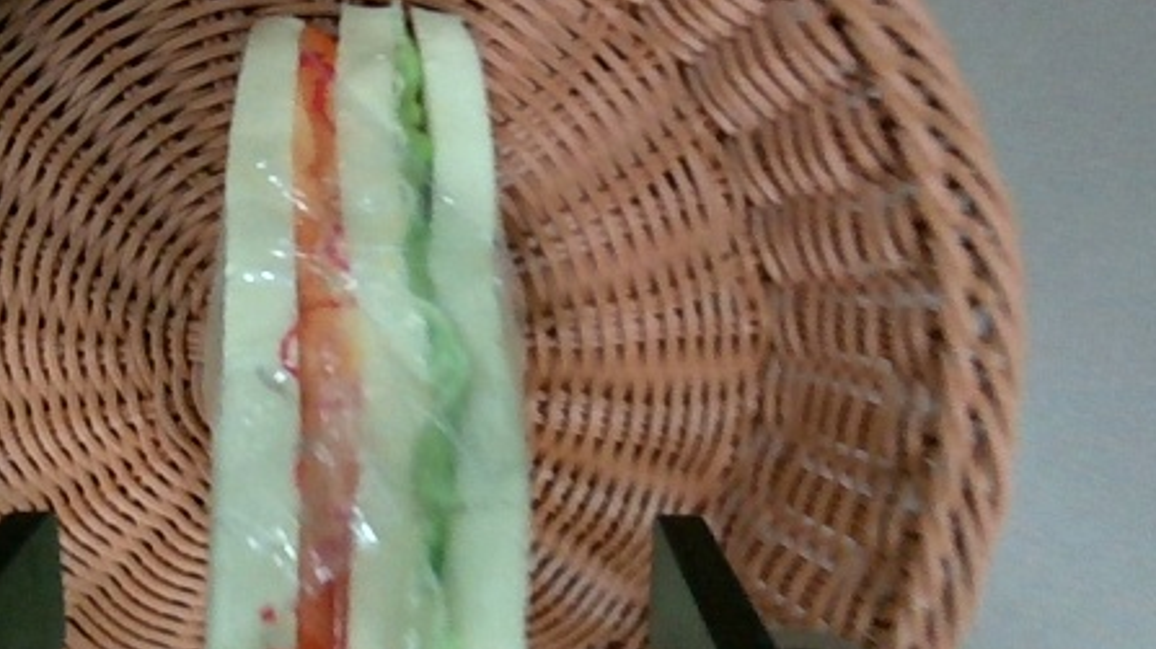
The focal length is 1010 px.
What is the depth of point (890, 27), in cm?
18.3
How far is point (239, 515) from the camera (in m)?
0.147
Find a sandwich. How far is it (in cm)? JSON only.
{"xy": [371, 453], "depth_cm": 15.1}
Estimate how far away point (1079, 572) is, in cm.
26.2
